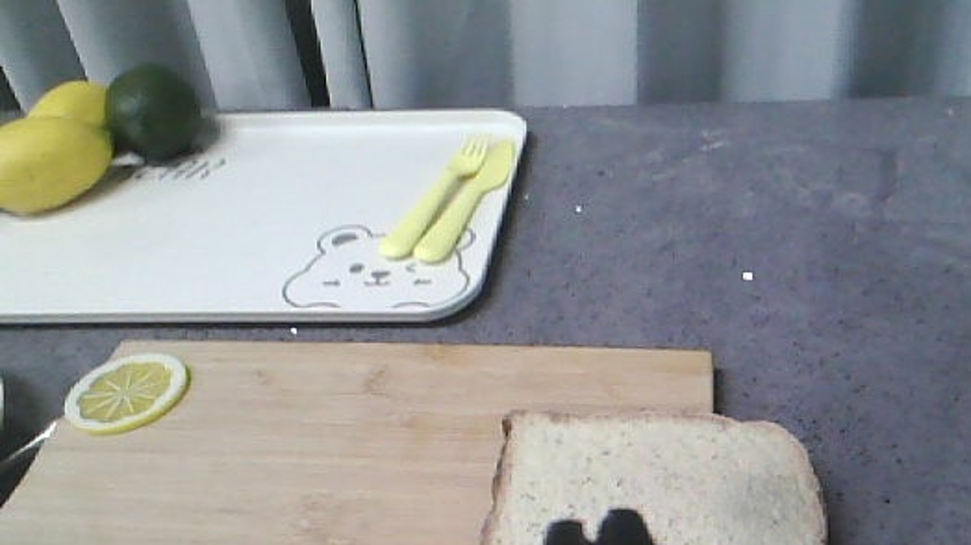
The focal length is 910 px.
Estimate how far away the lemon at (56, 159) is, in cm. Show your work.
Physical size ≈ 6.0 cm
Edges: (56, 117), (56, 206)
Size in the image = 206 - 117 = 89 px
Depth = focal length × physical size / size in the image = 910 × 6.0 / 89 = 61.3 cm
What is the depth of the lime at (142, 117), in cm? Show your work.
Physical size ≈ 6.4 cm
Edges: (113, 132), (192, 93)
Size in the image = √((192 - 113)² + (132 - 93)²) = 88 px
Depth = focal length × physical size / size in the image = 910 × 6.4 / 88 = 66.2 cm
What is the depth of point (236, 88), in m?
0.781
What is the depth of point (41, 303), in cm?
55.4
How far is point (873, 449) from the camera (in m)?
0.431
